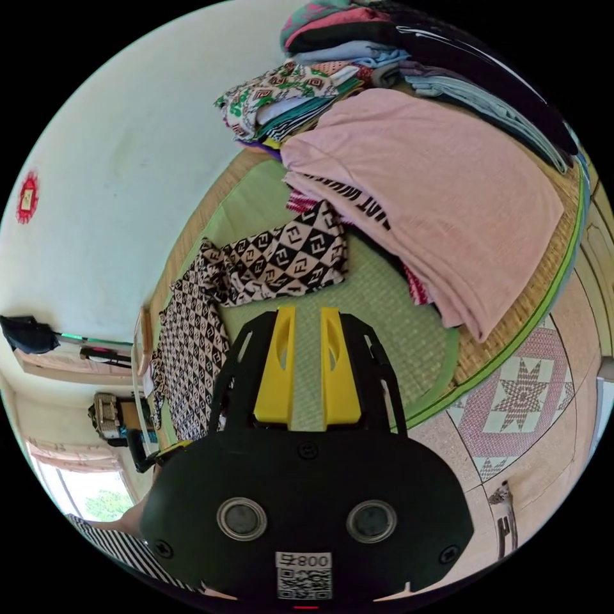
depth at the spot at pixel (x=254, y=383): 69 mm
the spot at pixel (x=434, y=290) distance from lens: 130 mm
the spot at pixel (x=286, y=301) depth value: 255 mm
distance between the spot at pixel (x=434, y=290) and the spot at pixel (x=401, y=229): 63 mm
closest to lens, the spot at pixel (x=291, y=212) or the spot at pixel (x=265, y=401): the spot at pixel (x=265, y=401)
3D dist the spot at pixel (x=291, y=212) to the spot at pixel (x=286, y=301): 160 mm
